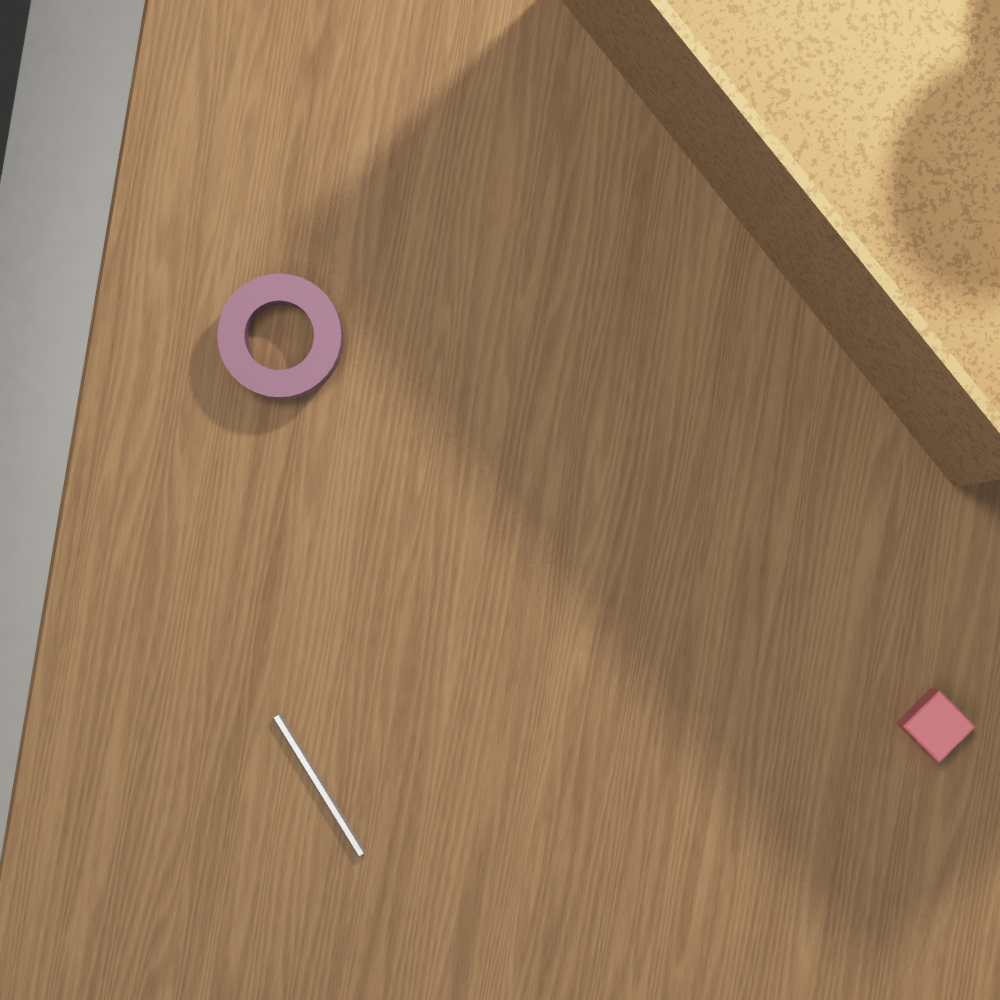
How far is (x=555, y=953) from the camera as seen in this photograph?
3.747ft

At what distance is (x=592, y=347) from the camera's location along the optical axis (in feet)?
3.770

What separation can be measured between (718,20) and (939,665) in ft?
1.041

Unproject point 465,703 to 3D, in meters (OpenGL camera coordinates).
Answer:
(-0.016, -0.094, -1.145)

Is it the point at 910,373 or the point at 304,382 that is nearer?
the point at 910,373

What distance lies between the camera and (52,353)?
208.1 centimetres

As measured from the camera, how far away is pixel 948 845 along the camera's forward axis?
3.751 feet

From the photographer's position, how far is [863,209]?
114.8 centimetres

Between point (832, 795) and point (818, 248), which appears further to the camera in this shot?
point (832, 795)

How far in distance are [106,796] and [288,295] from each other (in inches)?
9.72

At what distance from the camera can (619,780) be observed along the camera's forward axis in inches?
45.04

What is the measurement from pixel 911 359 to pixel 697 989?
0.317 meters

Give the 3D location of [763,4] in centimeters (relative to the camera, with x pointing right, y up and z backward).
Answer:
(12.3, 23.1, -115.0)

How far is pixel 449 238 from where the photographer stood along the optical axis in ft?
3.775

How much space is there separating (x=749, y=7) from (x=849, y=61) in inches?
2.09

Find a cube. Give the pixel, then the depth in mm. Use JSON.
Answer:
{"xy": [935, 725], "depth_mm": 1121}

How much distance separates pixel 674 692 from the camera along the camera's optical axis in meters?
1.145
